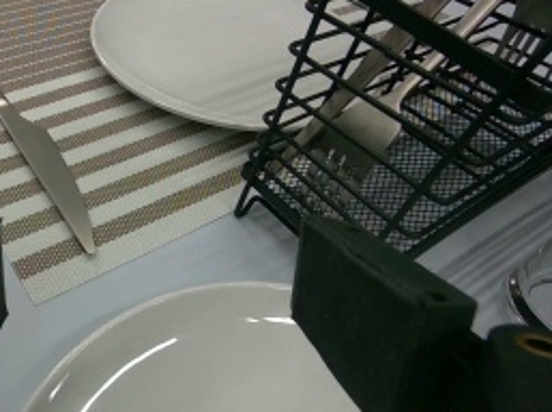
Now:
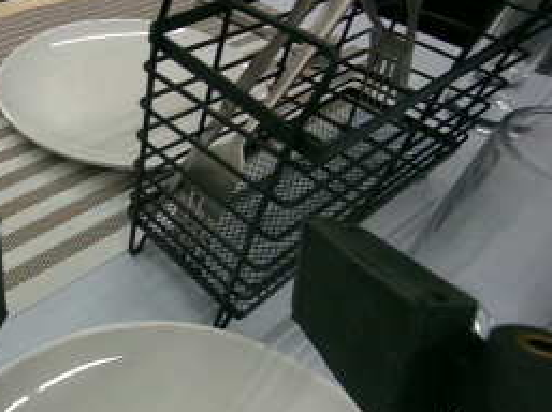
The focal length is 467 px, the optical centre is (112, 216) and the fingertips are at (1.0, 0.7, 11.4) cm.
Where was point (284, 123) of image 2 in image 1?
[502, 66]
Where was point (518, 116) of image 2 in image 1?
out of view
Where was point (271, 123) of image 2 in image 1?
[484, 66]
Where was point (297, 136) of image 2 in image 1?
[520, 81]
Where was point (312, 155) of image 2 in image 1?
[531, 105]
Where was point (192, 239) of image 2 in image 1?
[322, 199]
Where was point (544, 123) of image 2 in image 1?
out of view
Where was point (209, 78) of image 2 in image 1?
[398, 17]
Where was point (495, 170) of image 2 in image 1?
out of view
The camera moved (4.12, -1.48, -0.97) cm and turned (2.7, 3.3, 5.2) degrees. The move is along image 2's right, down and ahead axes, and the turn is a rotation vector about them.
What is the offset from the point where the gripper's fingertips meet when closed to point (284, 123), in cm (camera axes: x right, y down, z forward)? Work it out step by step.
Same point in image 1: (502, 66)
Lens distortion: small
Without the rotation = (502, 66) rotated by (-2.7, -3.3, -5.2) degrees = (440, 64)
Disparity in x = 440 − 284 = 156 px
Pixels from centre = 440 − 112 = 328 px
Depth = (focal length × move right − pixels from centre × move ahead) ÷ disparity = (467 × 4.12 − 328 × (-0.97)) ÷ 156 = (1924.04 − (-318.16)) ÷ 156 = 2242.2 ÷ 156 = 14.4 cm
Right of the camera = (x − centre x) × depth ÷ focal length = (284 − 112) × 14.4 ÷ 467 = 5.3 cm
Down from the camera = (y − centre y) × depth ÷ focal length = (123 − 216) × 14.4 ÷ 467 = -2.9 cm
From the fingertips = (right, down, depth) − fingertips = (5.3, -2.9, 14.4) − (1.0, 0.7, 11.4) = (4.3, -3.6, 3.0) cm
Between the fingers? no
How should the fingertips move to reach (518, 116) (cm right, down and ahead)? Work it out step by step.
Same point in image 1: out of view, so can't triangulate
Estimated depth ≈ 17.4 cm
Right of the camera ≈ 15.3 cm
Down from the camera ≈ -3.7 cm
From the fingertips = (right, down, depth) − fingertips = (15.3, -3.7, 17.4) − (1.0, 0.7, 11.4) = (14.3, -4.4, 6.0) cm
Between the fingers? no
